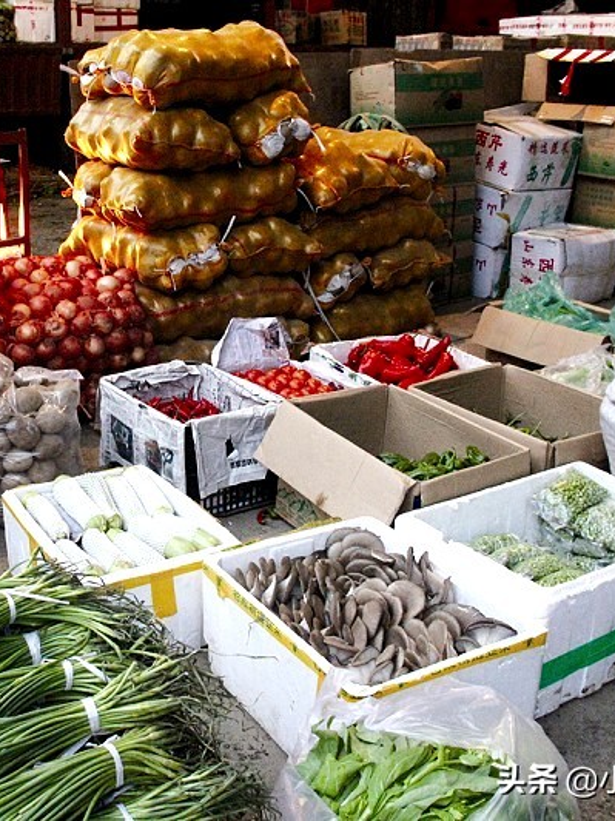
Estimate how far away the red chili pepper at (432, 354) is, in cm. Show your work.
Edge pixels: (419, 367), (450, 341)
True size ≈ 19.5 cm
Size in the image = √((450 − 419)² + (367 − 341)²) = 40 px
Focal length ≈ 970 px
Distance = focal length × true size ÷ size in the image = 970 × 19.5 ÷ 40 = 472.9 cm
